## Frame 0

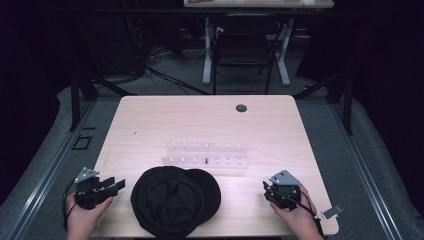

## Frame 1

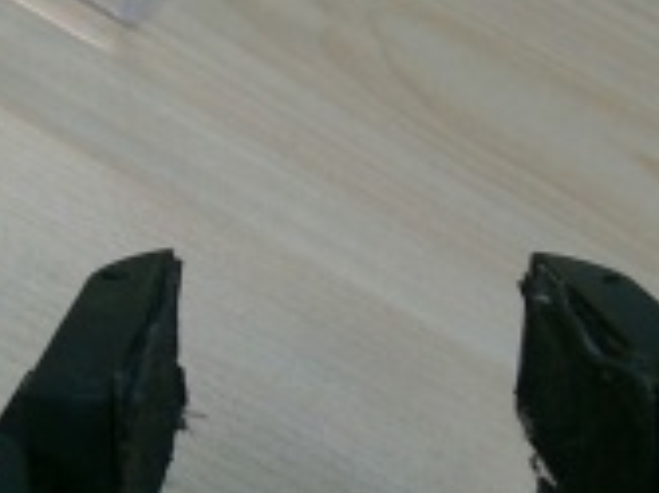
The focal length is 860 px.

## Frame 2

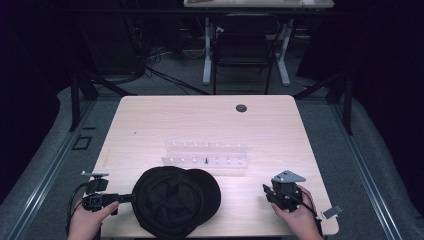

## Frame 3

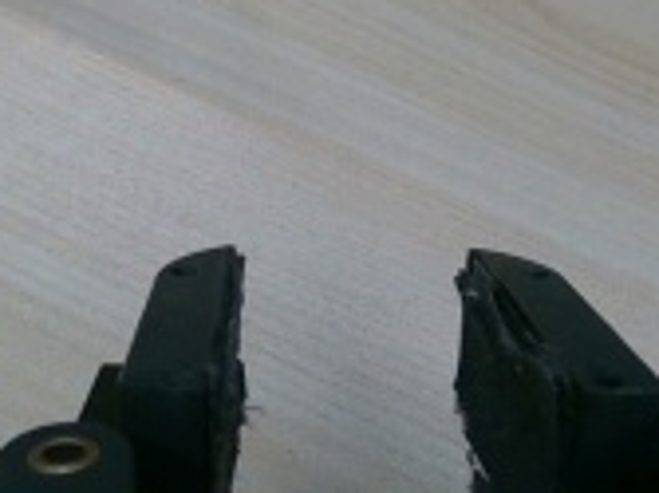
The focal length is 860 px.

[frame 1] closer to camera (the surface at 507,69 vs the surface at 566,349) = The surface at 566,349.
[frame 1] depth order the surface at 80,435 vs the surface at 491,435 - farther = The surface at 491,435.
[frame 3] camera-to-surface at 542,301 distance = 8.8 cm.
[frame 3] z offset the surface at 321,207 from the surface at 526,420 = 7.8 cm.
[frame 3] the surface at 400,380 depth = 14.6 cm.
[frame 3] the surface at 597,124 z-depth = 17.6 cm.
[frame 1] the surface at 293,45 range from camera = 19.0 cm.
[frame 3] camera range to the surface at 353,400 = 14.3 cm.
